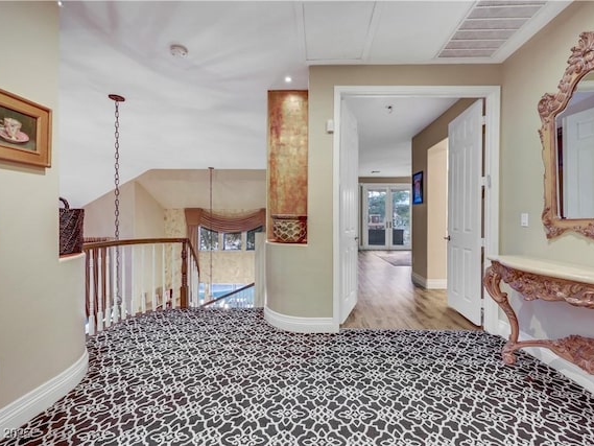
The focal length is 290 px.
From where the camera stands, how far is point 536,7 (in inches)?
79.4

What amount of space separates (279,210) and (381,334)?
1.61 m

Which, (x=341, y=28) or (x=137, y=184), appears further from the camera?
(x=137, y=184)

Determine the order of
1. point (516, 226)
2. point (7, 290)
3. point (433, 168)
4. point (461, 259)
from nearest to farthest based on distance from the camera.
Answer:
point (7, 290) < point (516, 226) < point (461, 259) < point (433, 168)

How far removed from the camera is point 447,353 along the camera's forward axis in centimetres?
237

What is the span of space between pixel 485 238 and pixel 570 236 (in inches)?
33.1

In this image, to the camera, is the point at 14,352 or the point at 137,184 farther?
the point at 137,184

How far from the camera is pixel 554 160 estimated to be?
2094 millimetres

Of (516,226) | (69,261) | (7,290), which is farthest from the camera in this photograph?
(516,226)

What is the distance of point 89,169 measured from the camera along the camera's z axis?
20.4 ft

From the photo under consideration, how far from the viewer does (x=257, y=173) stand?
7.33 meters

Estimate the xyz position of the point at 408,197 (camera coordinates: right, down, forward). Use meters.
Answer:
(4.00, -0.89, 10.39)

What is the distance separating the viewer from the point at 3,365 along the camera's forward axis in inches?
63.2

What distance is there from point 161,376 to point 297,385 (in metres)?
0.96

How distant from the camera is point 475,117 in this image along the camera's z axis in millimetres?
2957

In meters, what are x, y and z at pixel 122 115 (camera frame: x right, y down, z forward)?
(-2.42, -1.50, 4.18)

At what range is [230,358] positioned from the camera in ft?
7.65

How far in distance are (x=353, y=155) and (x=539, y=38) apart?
1.87 meters

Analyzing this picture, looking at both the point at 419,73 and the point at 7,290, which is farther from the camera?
the point at 419,73

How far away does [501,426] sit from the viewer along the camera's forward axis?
155 cm

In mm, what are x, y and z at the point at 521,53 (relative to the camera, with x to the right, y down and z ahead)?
(1926, -1449, 2464)

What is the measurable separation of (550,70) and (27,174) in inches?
141

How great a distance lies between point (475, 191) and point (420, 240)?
7.09 feet
